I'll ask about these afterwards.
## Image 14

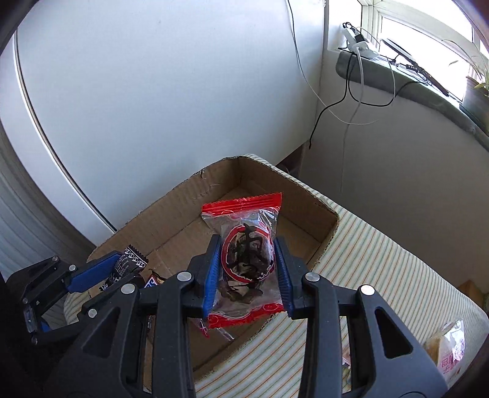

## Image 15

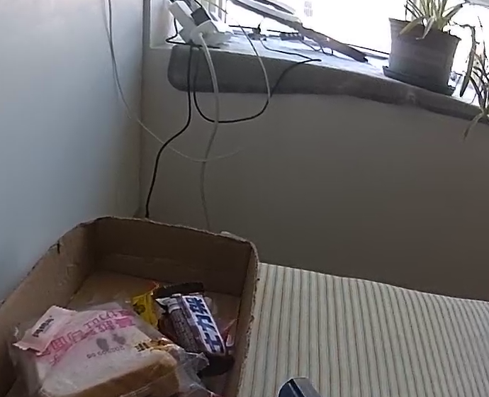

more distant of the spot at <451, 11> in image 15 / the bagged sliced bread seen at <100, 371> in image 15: The spot at <451, 11> in image 15
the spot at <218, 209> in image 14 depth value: 12 cm
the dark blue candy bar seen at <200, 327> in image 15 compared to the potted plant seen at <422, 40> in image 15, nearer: The dark blue candy bar
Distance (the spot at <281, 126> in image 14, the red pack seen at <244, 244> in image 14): 40 cm
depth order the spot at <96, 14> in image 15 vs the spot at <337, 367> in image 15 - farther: The spot at <96, 14> in image 15
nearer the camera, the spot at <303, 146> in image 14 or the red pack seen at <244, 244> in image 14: The red pack seen at <244, 244> in image 14
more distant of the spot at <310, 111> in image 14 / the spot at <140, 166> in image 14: The spot at <310, 111> in image 14
